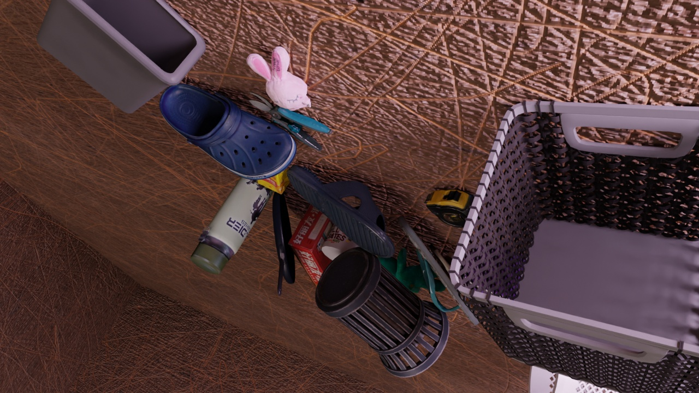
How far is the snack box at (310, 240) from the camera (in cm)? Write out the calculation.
Opposite edges: (313, 207), (313, 283)
True size parallel to the image plane ≈ 16.9 cm
Apparent size = 283 − 207 = 76 px
Focal length ≈ 500 px
Depth = focal length × true size ÷ apparent size = 500 × 16.9 ÷ 76 = 111.2 cm
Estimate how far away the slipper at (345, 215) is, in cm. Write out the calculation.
Opposite edges: (292, 166), (393, 255)
True size parallel to the image plane ≈ 24.3 cm
Apparent size = √((393 − 292)² + (255 − 166)²) = 135 px
Depth = focal length × true size ÷ apparent size = 500 × 24.3 ÷ 135 = 90.0 cm
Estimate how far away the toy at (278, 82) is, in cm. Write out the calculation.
Opposite edges: (274, 47), (309, 107)
True size parallel to the image plane ≈ 9.9 cm
Apparent size = √((309 − 274)² + (107 − 47)²) = 69 px
Depth = focal length × true size ÷ apparent size = 500 × 9.9 ÷ 69 = 71.7 cm
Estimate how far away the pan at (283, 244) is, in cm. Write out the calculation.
Opposite edges: (274, 192), (281, 293)
True size parallel to the image plane ≈ 19.6 cm
Apparent size = √((281 − 274)² + (293 − 192)²) = 101 px
Depth = focal length × true size ÷ apparent size = 500 × 19.6 ÷ 101 = 97.0 cm
